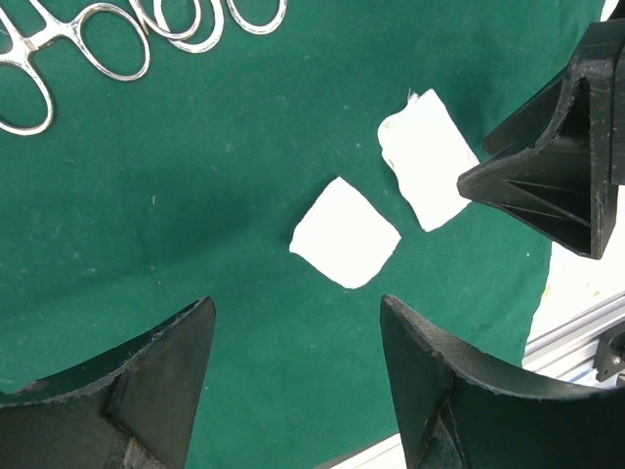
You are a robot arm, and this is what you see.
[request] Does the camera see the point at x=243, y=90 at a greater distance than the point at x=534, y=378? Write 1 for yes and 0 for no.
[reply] 1
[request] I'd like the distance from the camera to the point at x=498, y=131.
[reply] Seen from the camera, the point at x=498, y=131 lies at a depth of 21.6 centimeters.
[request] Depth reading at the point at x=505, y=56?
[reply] The distance from the camera to the point at x=505, y=56 comes out to 22.5 centimeters.
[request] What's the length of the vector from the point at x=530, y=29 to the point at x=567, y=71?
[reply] The real-world distance between the point at x=530, y=29 and the point at x=567, y=71 is approximately 14.4 centimeters.
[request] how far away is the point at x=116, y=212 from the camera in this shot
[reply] The point at x=116, y=212 lies at roughly 16.9 centimeters from the camera.
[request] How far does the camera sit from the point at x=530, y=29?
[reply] The point at x=530, y=29 appears at a camera distance of 22.6 centimeters.
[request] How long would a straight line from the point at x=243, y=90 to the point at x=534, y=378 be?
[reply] A string stretched from the point at x=243, y=90 to the point at x=534, y=378 would measure 15.7 centimeters.
